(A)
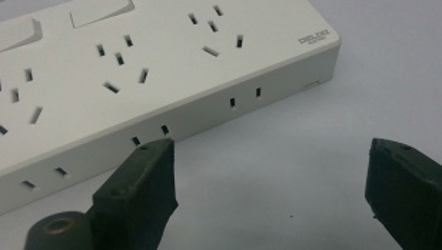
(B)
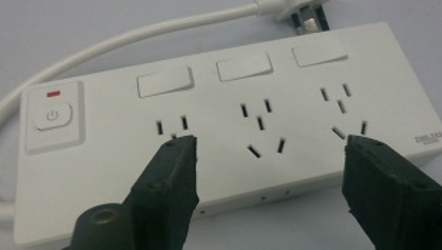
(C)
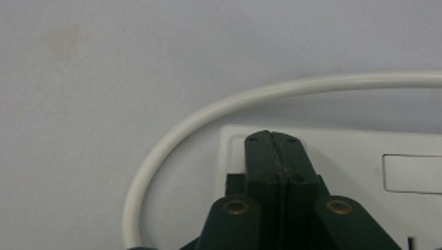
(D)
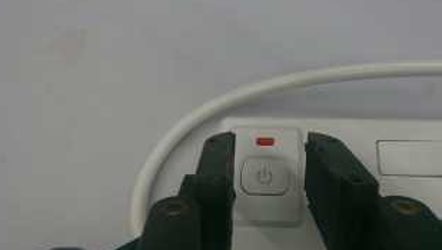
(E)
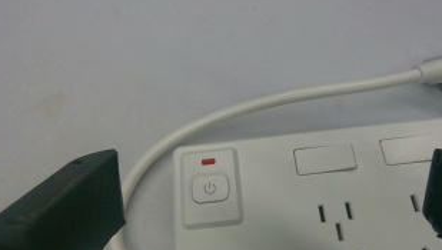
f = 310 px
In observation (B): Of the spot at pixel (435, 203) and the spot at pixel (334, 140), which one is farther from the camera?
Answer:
spot at pixel (334, 140)
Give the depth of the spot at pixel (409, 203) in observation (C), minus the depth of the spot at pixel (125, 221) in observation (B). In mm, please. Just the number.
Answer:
38
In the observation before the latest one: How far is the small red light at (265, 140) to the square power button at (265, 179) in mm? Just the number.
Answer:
15
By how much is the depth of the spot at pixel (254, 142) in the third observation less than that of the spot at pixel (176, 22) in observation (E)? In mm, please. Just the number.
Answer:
144
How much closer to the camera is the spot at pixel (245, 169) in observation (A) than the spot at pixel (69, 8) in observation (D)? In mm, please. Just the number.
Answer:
55
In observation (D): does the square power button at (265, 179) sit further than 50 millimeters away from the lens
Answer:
yep
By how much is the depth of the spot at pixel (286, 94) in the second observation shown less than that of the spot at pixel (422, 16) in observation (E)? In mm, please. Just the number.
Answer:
49
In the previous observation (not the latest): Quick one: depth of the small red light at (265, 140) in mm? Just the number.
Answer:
121
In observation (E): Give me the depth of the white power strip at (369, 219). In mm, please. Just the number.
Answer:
138
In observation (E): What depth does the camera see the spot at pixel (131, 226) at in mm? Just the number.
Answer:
175
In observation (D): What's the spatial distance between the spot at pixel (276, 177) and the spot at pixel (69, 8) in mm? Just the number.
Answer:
157
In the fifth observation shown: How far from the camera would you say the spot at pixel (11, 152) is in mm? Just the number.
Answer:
205
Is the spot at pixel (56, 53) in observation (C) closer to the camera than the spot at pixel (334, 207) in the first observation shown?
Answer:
nope
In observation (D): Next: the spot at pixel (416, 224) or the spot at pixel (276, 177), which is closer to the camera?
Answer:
spot at pixel (416, 224)
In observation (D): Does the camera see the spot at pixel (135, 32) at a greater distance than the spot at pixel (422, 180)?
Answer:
yep
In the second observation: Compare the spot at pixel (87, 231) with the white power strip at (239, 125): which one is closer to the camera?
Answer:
spot at pixel (87, 231)
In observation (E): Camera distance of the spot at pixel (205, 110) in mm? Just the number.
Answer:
201
